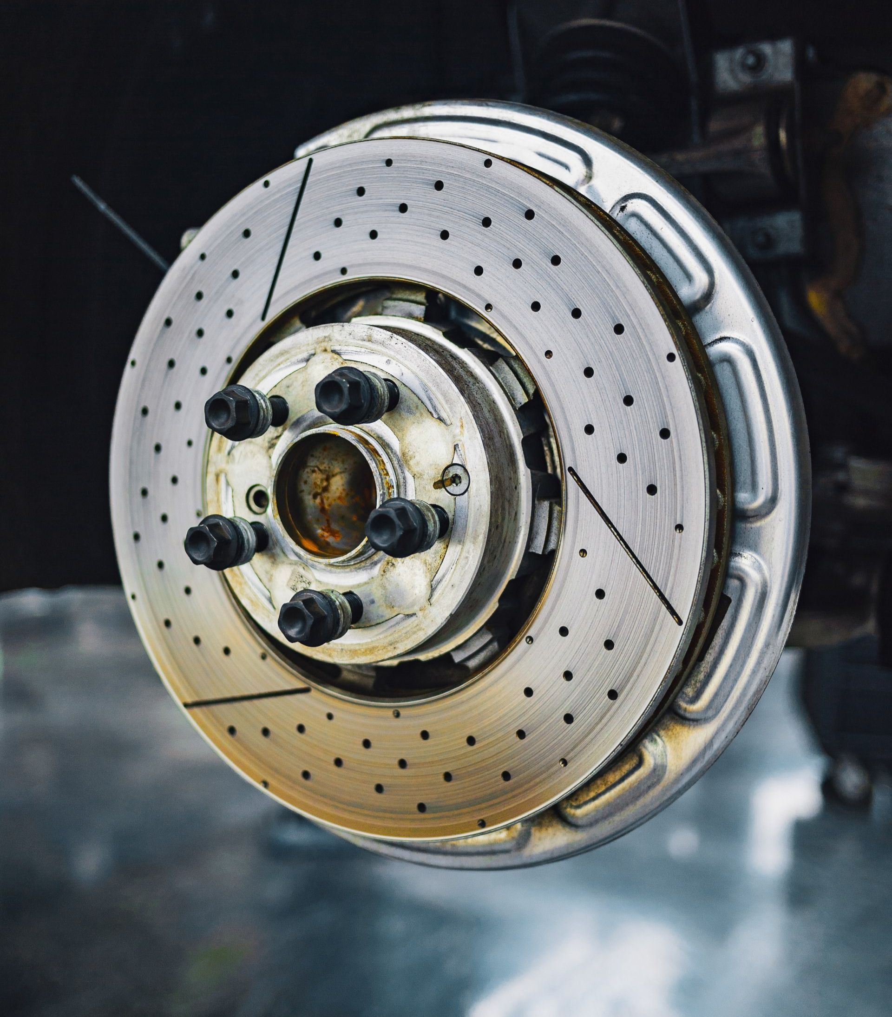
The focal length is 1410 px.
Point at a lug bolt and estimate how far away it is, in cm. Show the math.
Location: (406, 527)
Edge pixels: (365, 532), (449, 522)
Apparent size = √((449 − 365)² + (532 − 522)²) = 85 px
True size ≈ 4.0 cm
Distance = focal length × true size ÷ apparent size = 1410 × 4.0 ÷ 85 = 66.4 cm
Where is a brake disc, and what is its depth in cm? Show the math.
Location: (508, 469)
Edge pixels: (428, 109), (508, 865)
Apparent size = √((508 − 428)² + (865 − 109)²) = 760 px
True size ≈ 39.4 cm
Distance = focal length × true size ÷ apparent size = 1410 × 39.4 ÷ 760 = 73.1 cm
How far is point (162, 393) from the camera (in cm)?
83.9
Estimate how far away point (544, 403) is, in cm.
73.6
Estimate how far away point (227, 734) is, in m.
0.83
